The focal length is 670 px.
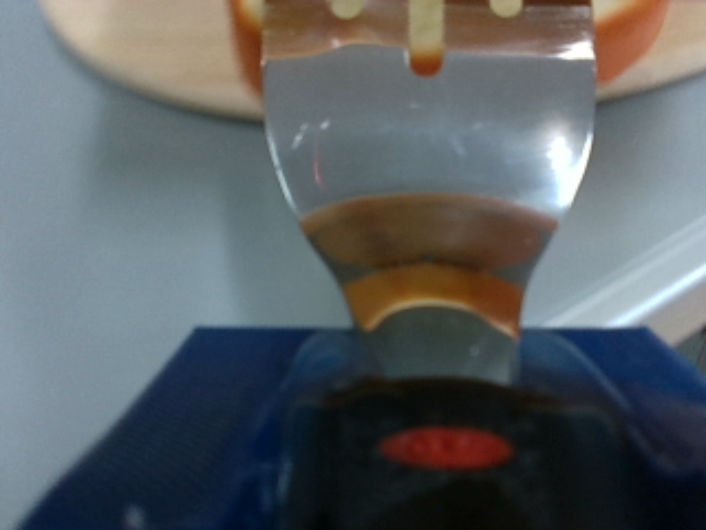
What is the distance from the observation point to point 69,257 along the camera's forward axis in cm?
15.8

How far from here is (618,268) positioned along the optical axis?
5.96 inches

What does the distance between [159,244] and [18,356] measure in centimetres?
3.8

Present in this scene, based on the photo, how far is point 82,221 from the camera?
161 millimetres

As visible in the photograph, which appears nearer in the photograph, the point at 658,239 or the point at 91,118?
the point at 658,239

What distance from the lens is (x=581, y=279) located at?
0.494 feet

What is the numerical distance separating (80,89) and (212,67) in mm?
44

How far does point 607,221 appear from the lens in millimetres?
156

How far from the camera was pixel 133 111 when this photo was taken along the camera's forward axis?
0.174 m

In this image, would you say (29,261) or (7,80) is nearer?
(29,261)

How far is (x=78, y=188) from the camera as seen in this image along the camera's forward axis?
165 millimetres

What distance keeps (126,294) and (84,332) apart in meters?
0.012

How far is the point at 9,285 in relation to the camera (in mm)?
155

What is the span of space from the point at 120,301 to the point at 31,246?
0.090ft

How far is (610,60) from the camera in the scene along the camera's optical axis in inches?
5.59

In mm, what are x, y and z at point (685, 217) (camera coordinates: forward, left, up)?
(156, -73, 11)

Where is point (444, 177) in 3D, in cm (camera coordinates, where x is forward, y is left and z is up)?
(9.5, -1.1, 1.2)

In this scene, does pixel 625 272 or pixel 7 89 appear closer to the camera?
pixel 625 272

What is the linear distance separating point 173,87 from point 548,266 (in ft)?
0.319

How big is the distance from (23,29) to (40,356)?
0.099m

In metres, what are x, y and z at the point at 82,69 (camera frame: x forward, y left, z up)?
(0.182, 0.075, 0.052)
